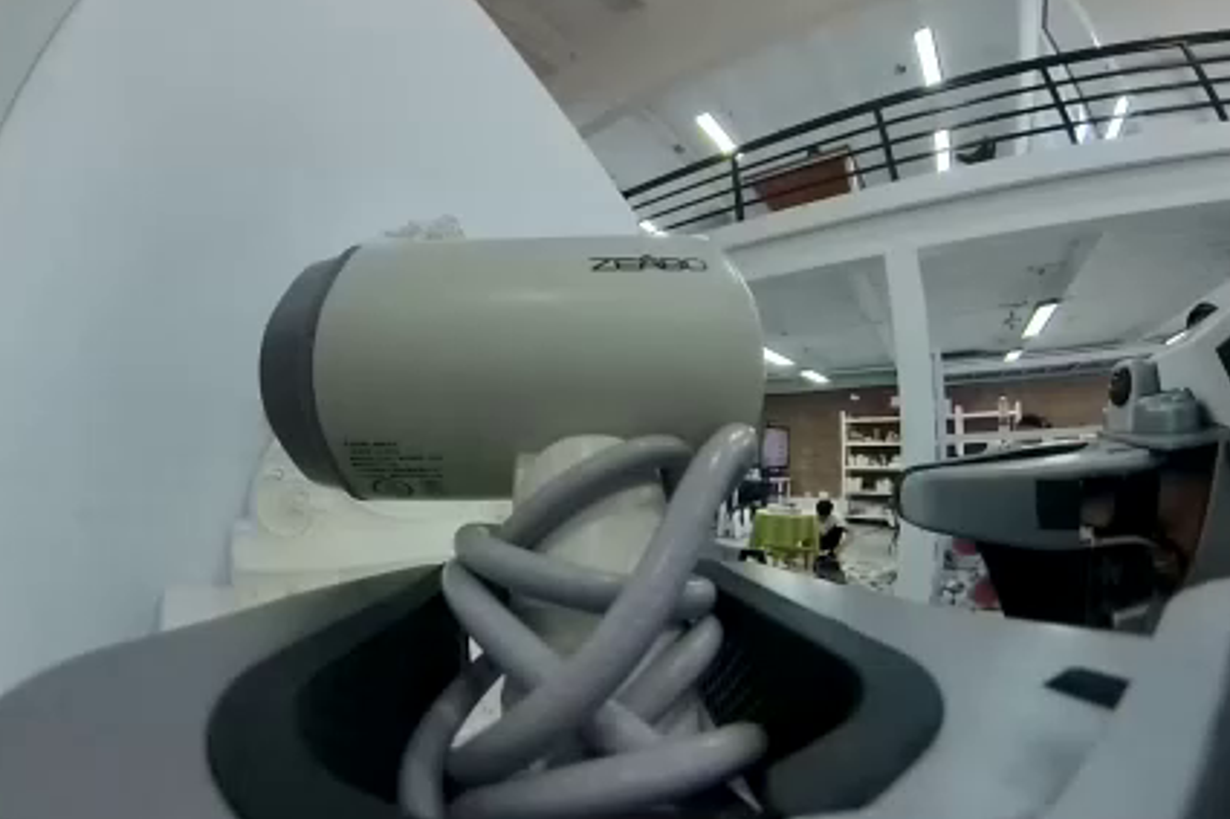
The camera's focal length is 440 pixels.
For the barrel, the width is 0.057 m.
